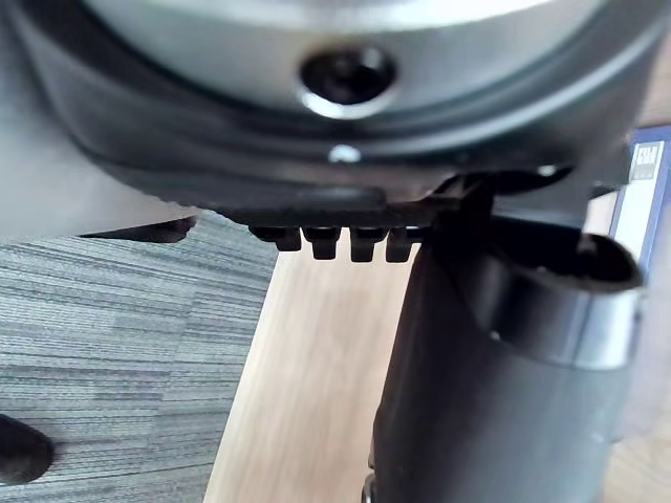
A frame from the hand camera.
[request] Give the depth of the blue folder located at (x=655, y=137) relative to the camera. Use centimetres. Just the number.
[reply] 29.3
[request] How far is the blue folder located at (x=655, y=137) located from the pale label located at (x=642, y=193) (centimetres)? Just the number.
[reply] 5.6
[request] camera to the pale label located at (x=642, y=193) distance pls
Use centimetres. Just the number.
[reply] 29.3
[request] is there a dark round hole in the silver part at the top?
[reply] yes, there's a dark round hole in it.
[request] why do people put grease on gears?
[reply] grease cuts down friction and wear between the teeth.
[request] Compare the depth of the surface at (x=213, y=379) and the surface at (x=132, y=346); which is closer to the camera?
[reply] surface at (x=132, y=346)
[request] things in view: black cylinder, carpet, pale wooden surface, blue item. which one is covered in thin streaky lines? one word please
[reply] carpet
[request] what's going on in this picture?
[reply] a close-up of black and silver gripper parts above a pale wooden surface, with grey streaky carpet on the left and a blue item with a pale label on the right.
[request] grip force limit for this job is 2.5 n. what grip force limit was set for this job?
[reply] the grip force limit is 2.5 n.
